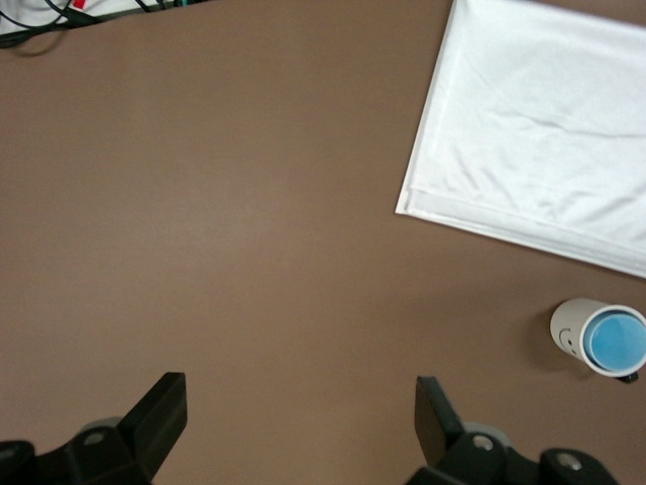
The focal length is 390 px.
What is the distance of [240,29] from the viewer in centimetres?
60.4

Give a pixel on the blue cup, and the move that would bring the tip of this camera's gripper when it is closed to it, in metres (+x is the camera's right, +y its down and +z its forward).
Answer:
(616, 341), offset (0.395, 0.063, 0.350)

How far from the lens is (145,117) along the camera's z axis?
0.61m

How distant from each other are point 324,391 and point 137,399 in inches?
12.00

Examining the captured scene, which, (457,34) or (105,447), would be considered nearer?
(105,447)

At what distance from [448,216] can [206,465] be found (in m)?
0.56

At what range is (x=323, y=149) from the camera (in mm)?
606

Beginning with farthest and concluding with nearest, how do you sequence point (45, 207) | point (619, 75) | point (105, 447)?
point (45, 207) → point (619, 75) → point (105, 447)

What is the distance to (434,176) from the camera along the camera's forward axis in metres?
0.60

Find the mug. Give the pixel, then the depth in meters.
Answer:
[565, 327], 0.562 meters

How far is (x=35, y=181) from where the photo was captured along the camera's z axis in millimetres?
625

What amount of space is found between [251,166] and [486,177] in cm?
36.1

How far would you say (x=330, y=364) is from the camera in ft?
2.03

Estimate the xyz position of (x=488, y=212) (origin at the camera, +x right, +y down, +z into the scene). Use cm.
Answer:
(24.7, -5.2, 59.7)

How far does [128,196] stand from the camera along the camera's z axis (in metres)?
0.62

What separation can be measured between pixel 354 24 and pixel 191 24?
0.26m

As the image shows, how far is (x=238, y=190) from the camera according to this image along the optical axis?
614mm

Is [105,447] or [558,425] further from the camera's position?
[558,425]

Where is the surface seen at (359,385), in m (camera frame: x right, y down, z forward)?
(0.053, 0.219, 0.618)
